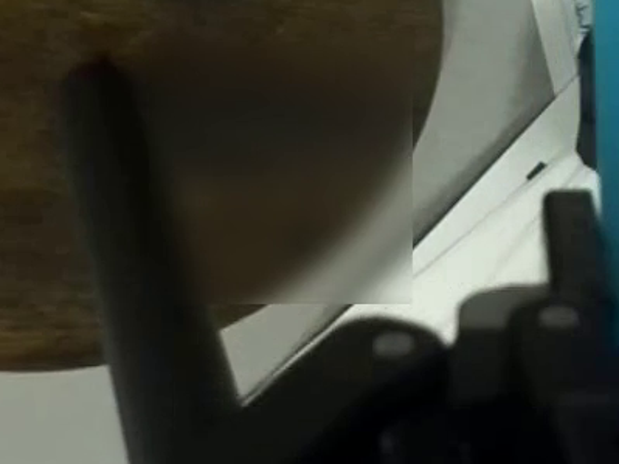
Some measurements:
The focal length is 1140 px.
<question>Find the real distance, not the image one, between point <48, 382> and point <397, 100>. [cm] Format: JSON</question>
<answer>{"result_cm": 13.1}</answer>
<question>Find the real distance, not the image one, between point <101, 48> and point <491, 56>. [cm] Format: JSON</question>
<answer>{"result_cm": 10.7}</answer>
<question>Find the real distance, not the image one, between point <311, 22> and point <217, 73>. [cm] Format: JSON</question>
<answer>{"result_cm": 2.5}</answer>
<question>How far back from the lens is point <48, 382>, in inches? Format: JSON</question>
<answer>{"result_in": 13.3}</answer>
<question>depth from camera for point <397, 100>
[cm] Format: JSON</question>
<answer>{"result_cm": 28.8}</answer>
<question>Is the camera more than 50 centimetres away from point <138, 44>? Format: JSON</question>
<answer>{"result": false}</answer>
